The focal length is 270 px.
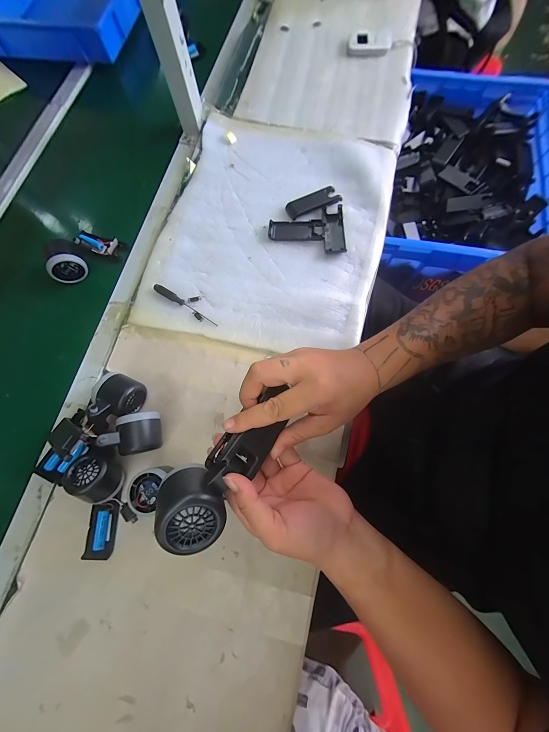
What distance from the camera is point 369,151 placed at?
53.8 cm

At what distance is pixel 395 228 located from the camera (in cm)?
64.3

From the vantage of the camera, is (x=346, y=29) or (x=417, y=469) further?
(x=346, y=29)

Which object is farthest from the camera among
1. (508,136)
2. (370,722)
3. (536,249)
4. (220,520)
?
(508,136)

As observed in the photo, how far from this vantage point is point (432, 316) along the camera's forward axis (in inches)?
11.49

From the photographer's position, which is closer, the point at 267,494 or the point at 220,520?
the point at 220,520

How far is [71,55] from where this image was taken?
25.81 inches

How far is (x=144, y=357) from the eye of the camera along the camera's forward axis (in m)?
0.455

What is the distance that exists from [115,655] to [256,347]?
45.7 cm

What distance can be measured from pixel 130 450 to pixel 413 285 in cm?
71.9

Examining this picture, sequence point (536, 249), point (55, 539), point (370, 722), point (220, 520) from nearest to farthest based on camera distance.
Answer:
point (220, 520)
point (536, 249)
point (55, 539)
point (370, 722)

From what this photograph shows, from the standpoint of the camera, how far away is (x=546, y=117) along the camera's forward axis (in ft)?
2.149

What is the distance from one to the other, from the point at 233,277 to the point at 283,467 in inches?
13.59

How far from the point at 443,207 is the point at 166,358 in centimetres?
76.8

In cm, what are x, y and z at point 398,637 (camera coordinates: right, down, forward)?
(10.8, 23.6, 23.6)

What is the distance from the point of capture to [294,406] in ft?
0.772

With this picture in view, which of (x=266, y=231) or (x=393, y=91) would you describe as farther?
(x=393, y=91)

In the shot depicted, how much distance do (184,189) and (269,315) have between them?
318 millimetres

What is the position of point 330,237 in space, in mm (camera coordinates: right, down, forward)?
(103, -237, 500)

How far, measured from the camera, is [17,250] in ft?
1.887

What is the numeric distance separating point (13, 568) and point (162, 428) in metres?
0.270

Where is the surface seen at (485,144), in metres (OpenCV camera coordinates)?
(0.531, -0.559, 0.684)

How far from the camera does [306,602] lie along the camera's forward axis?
361 mm
